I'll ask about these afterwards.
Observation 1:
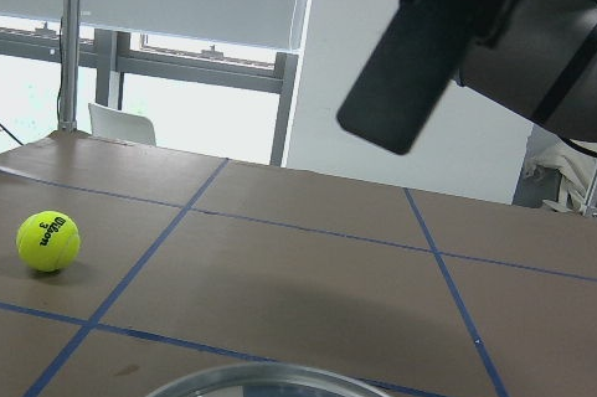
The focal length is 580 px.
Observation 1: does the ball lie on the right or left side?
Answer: left
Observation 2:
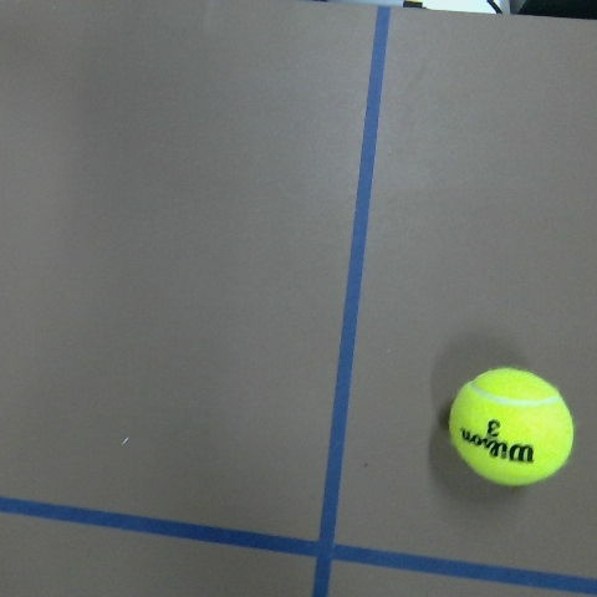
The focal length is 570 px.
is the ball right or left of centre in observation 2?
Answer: right
